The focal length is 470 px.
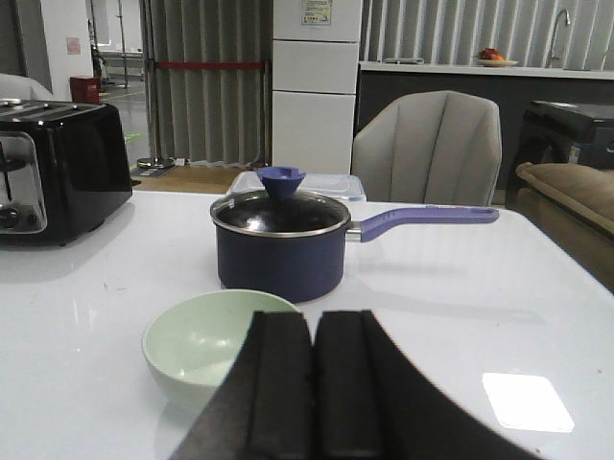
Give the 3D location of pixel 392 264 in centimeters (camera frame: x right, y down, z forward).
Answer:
(12.6, 6.4, 67.0)

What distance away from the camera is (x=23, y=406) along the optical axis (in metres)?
0.385

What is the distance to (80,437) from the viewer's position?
359mm

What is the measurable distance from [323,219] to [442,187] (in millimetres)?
1097

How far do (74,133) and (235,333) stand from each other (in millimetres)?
396

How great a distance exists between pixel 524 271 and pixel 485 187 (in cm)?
79.9

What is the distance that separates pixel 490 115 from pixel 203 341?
1269 mm

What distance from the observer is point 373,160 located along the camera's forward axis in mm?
1603

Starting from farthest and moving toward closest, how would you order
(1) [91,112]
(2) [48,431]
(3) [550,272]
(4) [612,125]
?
(4) [612,125] → (1) [91,112] → (3) [550,272] → (2) [48,431]

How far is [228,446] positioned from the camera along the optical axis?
72 mm

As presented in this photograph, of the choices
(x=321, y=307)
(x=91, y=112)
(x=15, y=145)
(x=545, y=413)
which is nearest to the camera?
(x=545, y=413)

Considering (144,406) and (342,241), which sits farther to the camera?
(342,241)

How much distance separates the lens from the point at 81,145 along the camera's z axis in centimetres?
68.1

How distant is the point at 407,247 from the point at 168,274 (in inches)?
13.97

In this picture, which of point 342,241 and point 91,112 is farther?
point 91,112

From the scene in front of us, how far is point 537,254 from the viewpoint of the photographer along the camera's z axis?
72.3 centimetres

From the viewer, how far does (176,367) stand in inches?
17.19

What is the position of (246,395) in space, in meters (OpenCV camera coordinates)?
(-0.010, 0.031, 0.083)

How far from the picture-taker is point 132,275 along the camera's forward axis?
0.606 meters

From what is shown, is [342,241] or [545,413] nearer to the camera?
[545,413]

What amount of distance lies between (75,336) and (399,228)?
20.54 inches

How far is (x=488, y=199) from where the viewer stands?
1412 mm

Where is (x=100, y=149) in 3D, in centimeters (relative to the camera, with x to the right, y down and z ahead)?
(-31.5, -10.7, 73.5)
